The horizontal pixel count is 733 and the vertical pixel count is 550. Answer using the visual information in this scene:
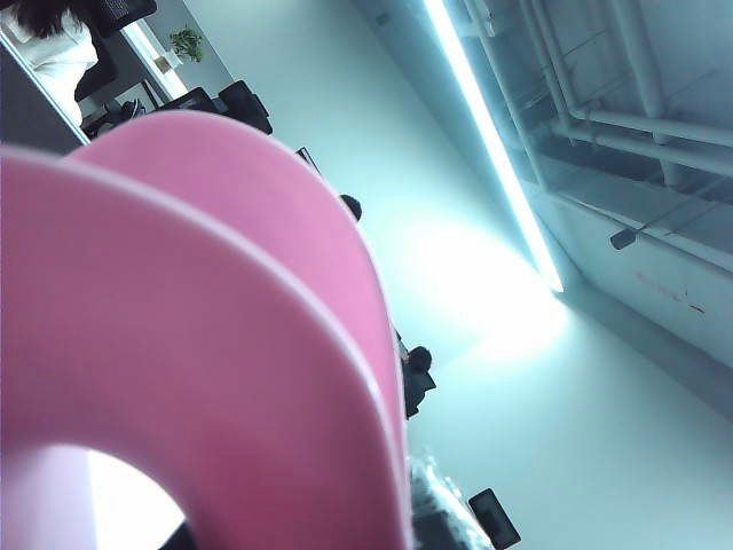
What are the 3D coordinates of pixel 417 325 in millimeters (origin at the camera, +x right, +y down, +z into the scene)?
(350, 415, 4098)

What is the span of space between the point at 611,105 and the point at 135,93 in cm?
290.2

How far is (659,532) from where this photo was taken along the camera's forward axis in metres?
2.74

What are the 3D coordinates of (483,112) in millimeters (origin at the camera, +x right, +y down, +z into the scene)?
(775, -1122, 3651)

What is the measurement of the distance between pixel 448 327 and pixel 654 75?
7.356 feet

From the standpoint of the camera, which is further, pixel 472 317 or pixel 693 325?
pixel 472 317

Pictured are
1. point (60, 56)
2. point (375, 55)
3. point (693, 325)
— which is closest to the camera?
point (60, 56)

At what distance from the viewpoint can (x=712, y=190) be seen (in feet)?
9.14

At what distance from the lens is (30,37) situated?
1.03 meters

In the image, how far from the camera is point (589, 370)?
360.3cm

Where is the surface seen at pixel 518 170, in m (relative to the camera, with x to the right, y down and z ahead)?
(1.084, -0.771, 3.899)

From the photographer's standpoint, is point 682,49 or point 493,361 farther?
point 493,361

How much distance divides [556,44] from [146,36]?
252.2 cm

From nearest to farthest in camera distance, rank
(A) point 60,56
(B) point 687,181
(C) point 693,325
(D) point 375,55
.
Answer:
1. (A) point 60,56
2. (B) point 687,181
3. (C) point 693,325
4. (D) point 375,55

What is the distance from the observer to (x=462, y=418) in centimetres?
374.4

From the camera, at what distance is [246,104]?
266.1cm

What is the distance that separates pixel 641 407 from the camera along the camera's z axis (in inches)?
128.67

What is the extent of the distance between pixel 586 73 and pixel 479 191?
4.000 feet

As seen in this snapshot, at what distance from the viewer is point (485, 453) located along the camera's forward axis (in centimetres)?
348.5

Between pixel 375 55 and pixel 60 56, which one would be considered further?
pixel 375 55

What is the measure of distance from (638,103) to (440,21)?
4.475 feet

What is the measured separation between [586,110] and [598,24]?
0.51 m

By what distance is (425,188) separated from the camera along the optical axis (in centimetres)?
401.5
